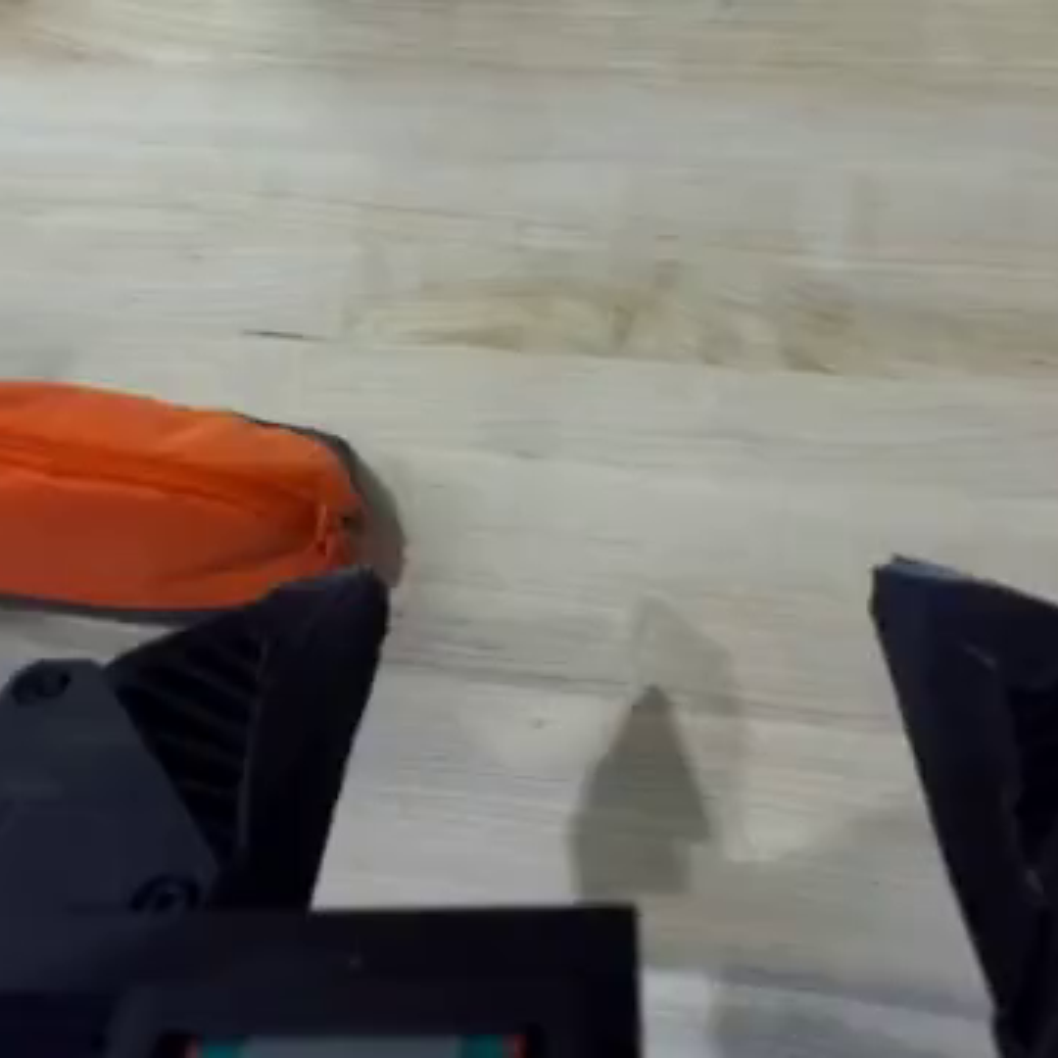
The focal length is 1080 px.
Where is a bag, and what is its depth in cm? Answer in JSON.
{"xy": [39, 492], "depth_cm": 35.4}
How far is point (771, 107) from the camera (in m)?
0.461
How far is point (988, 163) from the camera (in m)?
0.440
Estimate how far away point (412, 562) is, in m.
0.421
